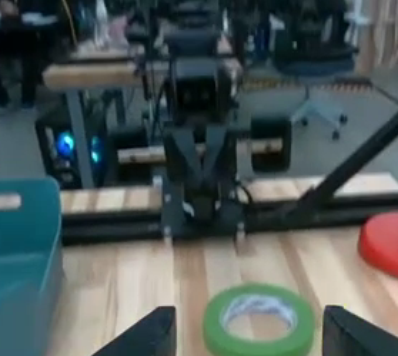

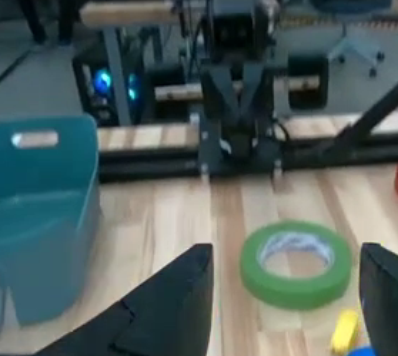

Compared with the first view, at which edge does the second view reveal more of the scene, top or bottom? bottom
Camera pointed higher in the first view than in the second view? yes
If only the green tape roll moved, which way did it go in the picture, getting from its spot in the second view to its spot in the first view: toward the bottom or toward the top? toward the bottom
